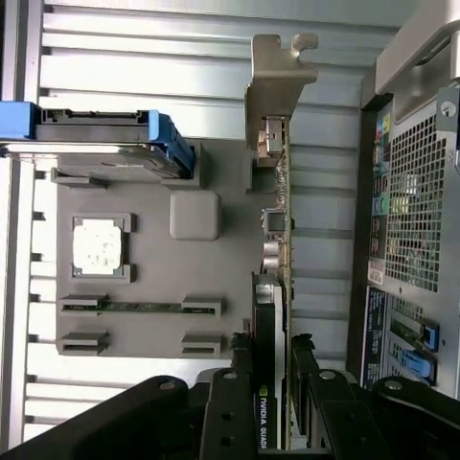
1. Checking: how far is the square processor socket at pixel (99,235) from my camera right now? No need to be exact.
roughly 0.34 m
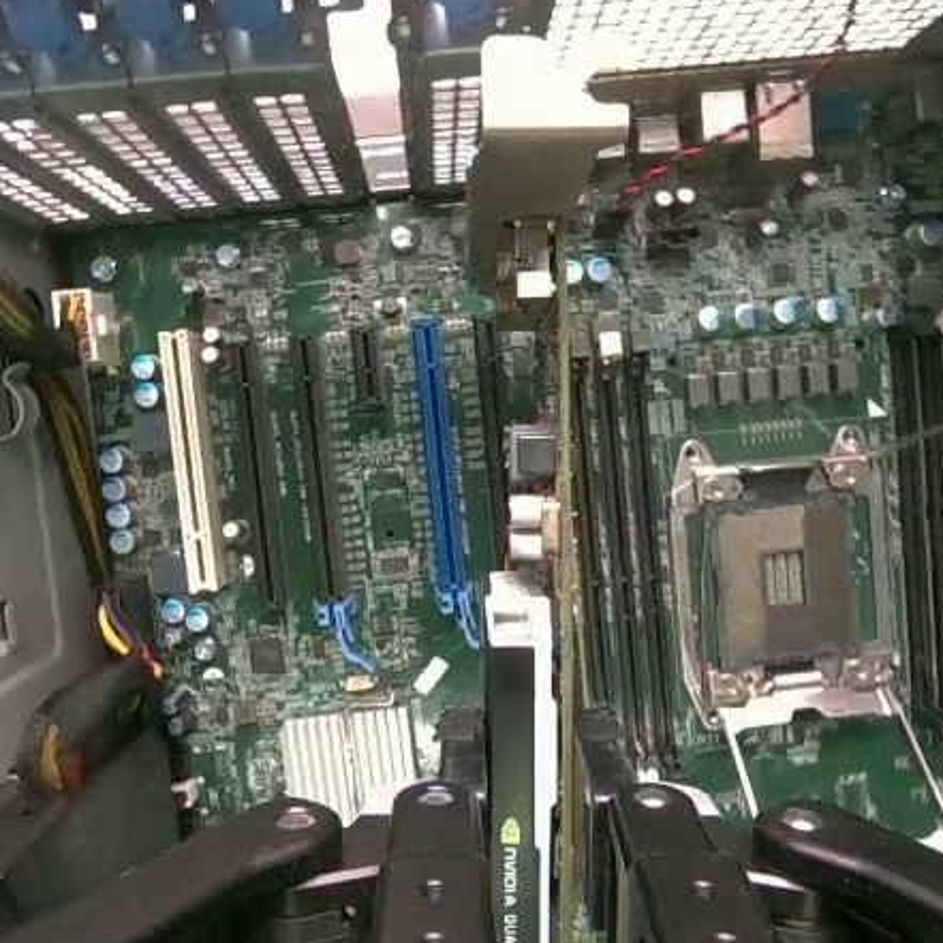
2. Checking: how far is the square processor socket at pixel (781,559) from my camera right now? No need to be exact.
roughly 0.30 m
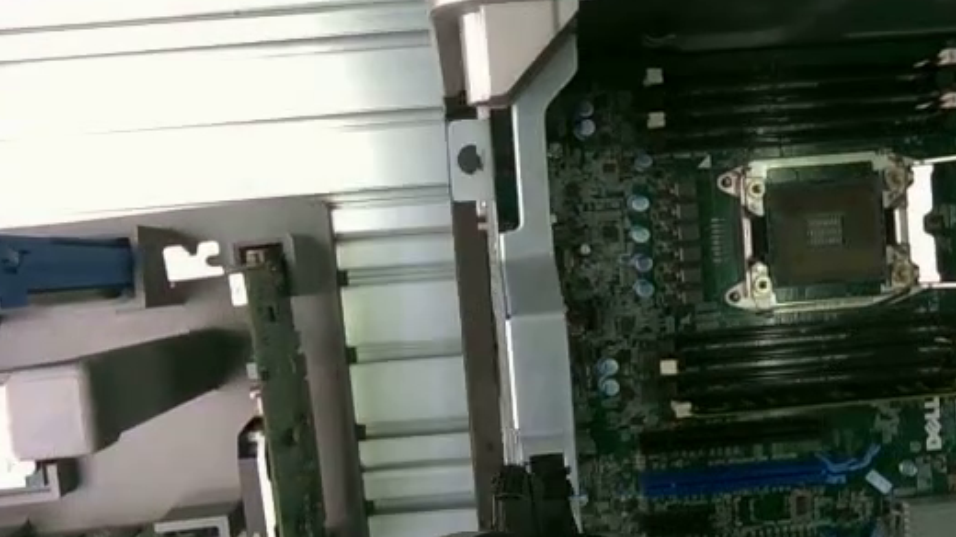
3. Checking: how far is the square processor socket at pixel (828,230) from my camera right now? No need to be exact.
roughly 0.35 m
